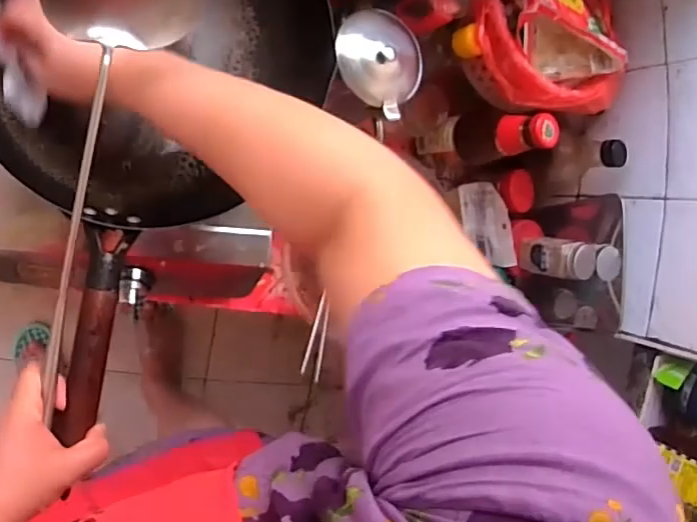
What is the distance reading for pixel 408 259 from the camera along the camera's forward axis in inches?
13.68

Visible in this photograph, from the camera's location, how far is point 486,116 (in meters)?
0.740

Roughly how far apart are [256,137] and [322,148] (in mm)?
47

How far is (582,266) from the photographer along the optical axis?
70.1 cm

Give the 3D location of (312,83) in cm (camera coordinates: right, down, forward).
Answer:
(-2.8, -16.2, 55.6)

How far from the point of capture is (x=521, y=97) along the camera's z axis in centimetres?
63.8

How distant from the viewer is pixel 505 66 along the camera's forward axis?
646mm

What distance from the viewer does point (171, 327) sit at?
1.239 meters

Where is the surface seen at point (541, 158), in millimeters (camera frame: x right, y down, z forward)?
(267, -126, 793)

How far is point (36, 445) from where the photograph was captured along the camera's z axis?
384mm

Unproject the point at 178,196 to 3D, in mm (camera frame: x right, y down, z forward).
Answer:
(-150, -57, 528)

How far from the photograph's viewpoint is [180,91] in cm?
41.1

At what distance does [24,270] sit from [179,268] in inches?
6.60

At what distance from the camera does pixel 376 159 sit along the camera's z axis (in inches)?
14.58
